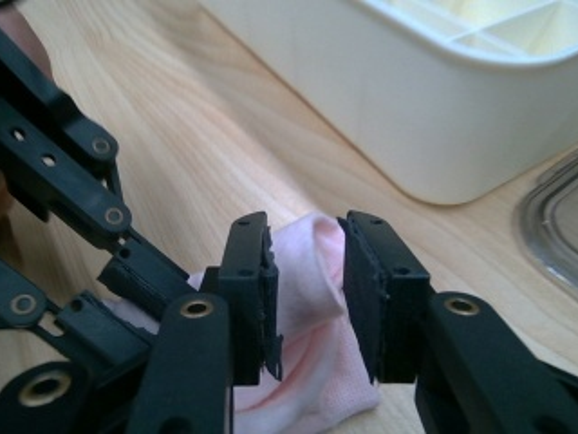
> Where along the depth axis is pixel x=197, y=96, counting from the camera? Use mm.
Its depth is about 241 mm.
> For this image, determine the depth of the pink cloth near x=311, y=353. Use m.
0.13 m, roughly.
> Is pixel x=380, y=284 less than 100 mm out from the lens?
yes
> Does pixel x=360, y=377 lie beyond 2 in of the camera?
yes
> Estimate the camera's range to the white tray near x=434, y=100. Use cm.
It's roughly 14 cm from the lens.
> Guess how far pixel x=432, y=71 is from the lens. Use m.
Pixel x=432, y=71 sits about 0.13 m away.
